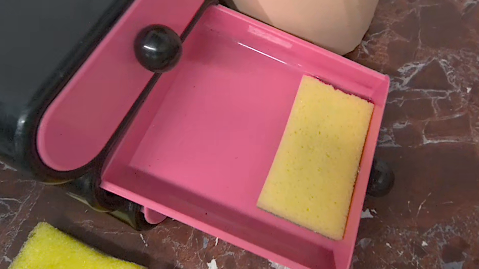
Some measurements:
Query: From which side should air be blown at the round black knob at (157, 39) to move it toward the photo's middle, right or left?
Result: left
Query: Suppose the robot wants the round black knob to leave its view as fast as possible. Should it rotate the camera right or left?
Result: right
